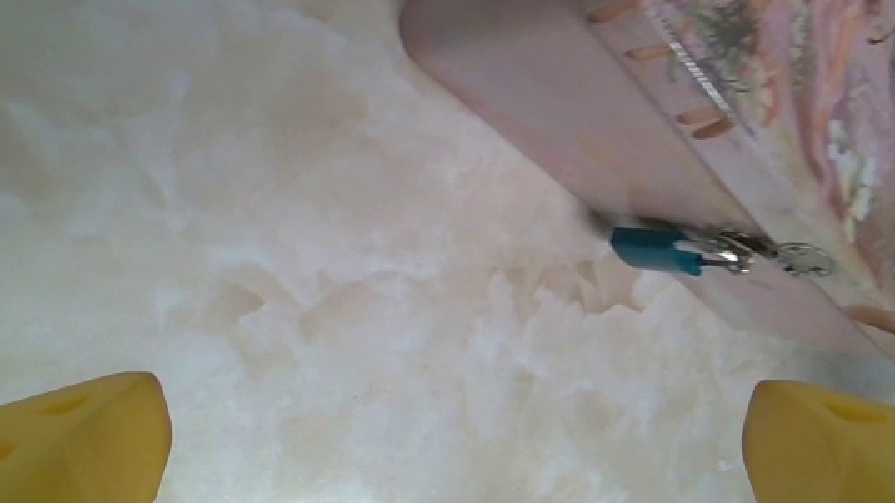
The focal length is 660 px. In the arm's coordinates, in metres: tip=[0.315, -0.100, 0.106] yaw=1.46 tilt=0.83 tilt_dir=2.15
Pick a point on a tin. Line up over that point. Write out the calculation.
Tin: at (595, 50)
Where the gripper would land: (221, 317)
Gap right in the picture ≈ 0.057 m
Gap up in the picture ≈ 0.063 m
Picture right, in the arm's axes = (cos(yaw), sin(yaw)) = (cos(1.46), sin(1.46)) = (0.111, 0.994)
Picture up, in the arm's axes = (-sin(yaw), cos(yaw)) = (-0.994, 0.111)
Move = gap right × picture right + gap up × picture up = 0.057 × (0.111, 0.994) + 0.063 × (-0.994, 0.111) = (-0.056, 0.064) m
Goal = tip + move = (0.315, -0.100) + (-0.056, 0.064) = (0.259, -0.036) m
Length of the move = √((-0.056)² + 0.064²) = 0.085 m
Lined up to begin with (within 0.02 m)? 0.085 ≥ 0.02, so no
